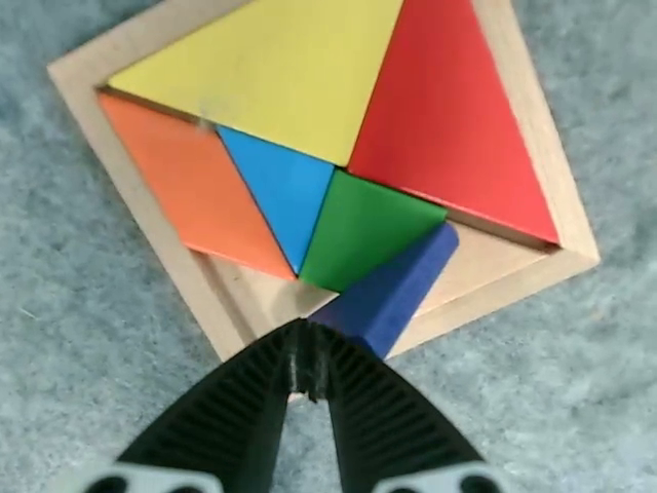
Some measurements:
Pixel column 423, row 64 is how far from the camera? 12.5 cm, roughly.
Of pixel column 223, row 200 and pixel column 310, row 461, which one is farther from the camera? The farther one is pixel column 310, row 461.
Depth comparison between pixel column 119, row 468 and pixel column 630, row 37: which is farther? My answer is pixel column 630, row 37.
